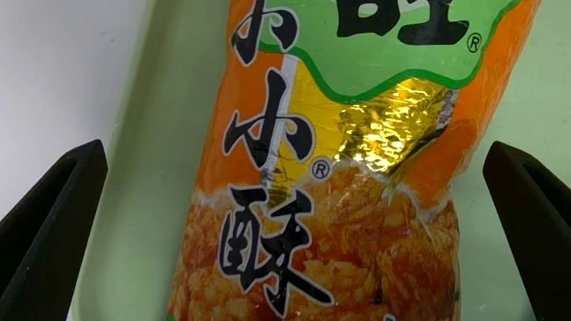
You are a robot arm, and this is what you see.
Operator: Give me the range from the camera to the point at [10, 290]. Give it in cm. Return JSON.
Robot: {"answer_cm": 7.1}
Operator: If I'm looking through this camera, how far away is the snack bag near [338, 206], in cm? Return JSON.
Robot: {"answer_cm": 11.0}
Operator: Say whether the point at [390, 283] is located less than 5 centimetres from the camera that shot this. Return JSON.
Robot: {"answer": false}
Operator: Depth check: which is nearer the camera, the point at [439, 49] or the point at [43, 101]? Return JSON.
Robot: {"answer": "point at [439, 49]"}
